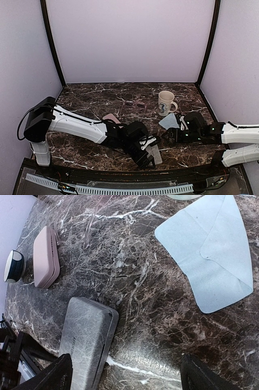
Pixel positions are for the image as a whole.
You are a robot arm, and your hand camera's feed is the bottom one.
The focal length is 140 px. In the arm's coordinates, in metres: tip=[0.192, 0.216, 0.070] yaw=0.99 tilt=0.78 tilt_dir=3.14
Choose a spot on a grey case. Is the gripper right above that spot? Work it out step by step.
Grey case: at (87, 341)
Where the gripper would land: (153, 347)
Error right in the image ≈ -0.070 m
Error up in the image ≈ 0.006 m
Image right, in the arm's axes = (cos(yaw), sin(yaw)) = (cos(0.99), sin(0.99)) = (0.549, 0.836)
Image up, in the arm's axes = (-sin(yaw), cos(yaw)) = (-0.836, 0.549)
Move = error right · image right + error up · image up = -0.070 · (0.549, 0.836) + 0.006 · (-0.836, 0.549) = (-0.043, -0.055) m
Target = tip + move = (0.192, 0.216) + (-0.043, -0.055) = (0.149, 0.161) m
Distance to move = √((-0.043)² + (-0.055)²) = 0.070 m
Lined up (within 0.02 m)? 0.070 ≥ 0.02, so no
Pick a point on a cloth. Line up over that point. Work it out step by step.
Cloth: at (210, 252)
Where the gripper would land: (153, 347)
Error right in the image ≈ 0.073 m
Error up in the image ≈ 0.100 m
Image right, in the arm's axes = (cos(yaw), sin(yaw)) = (cos(0.99), sin(0.99)) = (0.549, 0.836)
Image up, in the arm's axes = (-sin(yaw), cos(yaw)) = (-0.836, 0.549)
Move = error right · image right + error up · image up = 0.073 · (0.549, 0.836) + 0.100 · (-0.836, 0.549) = (-0.044, 0.116) m
Target = tip + move = (0.192, 0.216) + (-0.044, 0.116) = (0.148, 0.332) m
Distance to move = √((-0.044)² + 0.116²) = 0.124 m
Already lined up (within 0.02 m)? 0.124 ≥ 0.02, so no
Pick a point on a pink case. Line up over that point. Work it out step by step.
Pink case: at (46, 256)
Where the gripper would land: (153, 347)
Error right in the image ≈ -0.204 m
Error up in the image ≈ 0.153 m
Image right, in the arm's axes = (cos(yaw), sin(yaw)) = (cos(0.99), sin(0.99)) = (0.549, 0.836)
Image up, in the arm's axes = (-sin(yaw), cos(yaw)) = (-0.836, 0.549)
Move = error right · image right + error up · image up = -0.204 · (0.549, 0.836) + 0.153 · (-0.836, 0.549) = (-0.240, -0.087) m
Target = tip + move = (0.192, 0.216) + (-0.240, -0.087) = (-0.048, 0.129) m
Distance to move = √((-0.240)² + (-0.087)²) = 0.255 m
Already lined up (within 0.02 m)? 0.255 ≥ 0.02, so no
